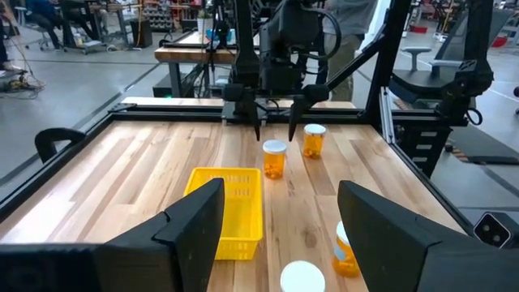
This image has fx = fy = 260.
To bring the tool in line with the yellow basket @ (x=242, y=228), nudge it left.
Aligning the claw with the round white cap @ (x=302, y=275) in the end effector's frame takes 3.2 cm to the right and 16.0 cm down.
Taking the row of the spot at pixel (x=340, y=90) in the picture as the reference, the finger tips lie below it.
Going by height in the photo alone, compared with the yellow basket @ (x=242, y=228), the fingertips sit higher.
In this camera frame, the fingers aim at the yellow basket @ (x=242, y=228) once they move down.
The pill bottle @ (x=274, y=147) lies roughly 38.6 cm from the fingertips.
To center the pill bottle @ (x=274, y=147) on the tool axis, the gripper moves 1.3 cm to the right and 11.1 cm down.
